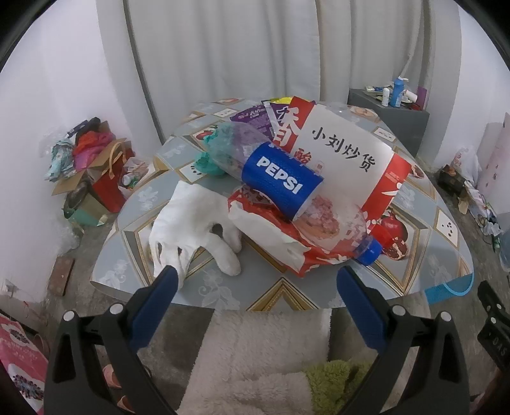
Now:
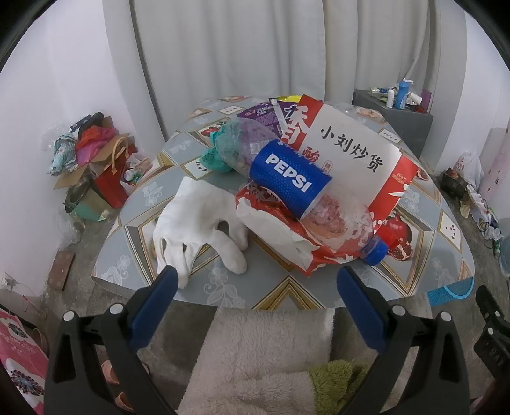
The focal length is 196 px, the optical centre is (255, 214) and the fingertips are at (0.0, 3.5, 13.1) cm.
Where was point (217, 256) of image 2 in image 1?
[212, 258]
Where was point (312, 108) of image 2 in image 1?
[303, 109]
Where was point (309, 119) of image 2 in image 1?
[301, 121]
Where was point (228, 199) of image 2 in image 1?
[221, 202]
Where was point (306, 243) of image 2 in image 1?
[297, 244]
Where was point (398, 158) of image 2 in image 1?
[390, 157]
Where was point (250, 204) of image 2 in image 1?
[242, 207]
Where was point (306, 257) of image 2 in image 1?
[298, 258]
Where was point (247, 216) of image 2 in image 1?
[239, 218]
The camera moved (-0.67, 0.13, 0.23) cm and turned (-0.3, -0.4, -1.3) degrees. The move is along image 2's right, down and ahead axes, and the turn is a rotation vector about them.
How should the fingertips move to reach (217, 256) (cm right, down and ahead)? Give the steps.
In image 1: (212, 258)
Lens distortion: small
Without the rotation = (212, 258) rotated by (0.3, 0.4, 1.3) degrees = (213, 256)
Disparity in x = 213 - 217 = -4 px, too small to triangulate
Depth ≈ 22.7 cm
Right of the camera ≈ -4.5 cm
Down from the camera ≈ 5.0 cm
From the fingertips = (right, down, depth) - fingertips = (-4.5, 5.0, 22.7) - (0.0, 3.5, 13.1) = (-4.5, 1.5, 9.6) cm
Between the fingers? no
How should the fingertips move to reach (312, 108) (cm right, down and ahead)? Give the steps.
In image 1: (303, 109)
Lens distortion: too large to triangulate
Depth ≈ 20.8 cm
Right of the camera ≈ 7.1 cm
Down from the camera ≈ -13.0 cm
From the fingertips = (right, down, depth) - fingertips = (7.1, -13.0, 20.8) - (0.0, 3.5, 13.1) = (7.1, -16.5, 7.7) cm
Between the fingers? no
